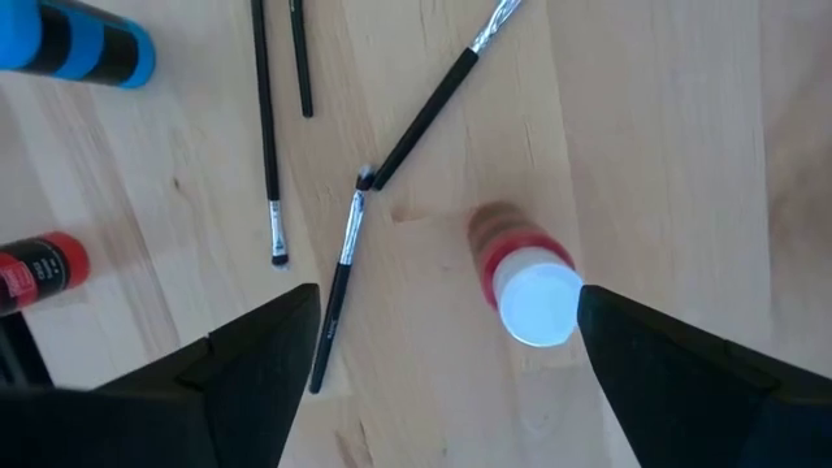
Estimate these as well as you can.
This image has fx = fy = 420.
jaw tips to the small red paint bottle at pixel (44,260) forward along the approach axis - 0.100 m
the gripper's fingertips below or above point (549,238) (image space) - Below
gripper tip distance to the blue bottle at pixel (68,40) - 0.181 m
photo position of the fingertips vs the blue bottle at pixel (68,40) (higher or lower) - Lower
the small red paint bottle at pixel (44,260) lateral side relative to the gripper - Left
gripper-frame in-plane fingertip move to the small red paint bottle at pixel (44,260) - Left: 0.201 m; down: 0.034 m
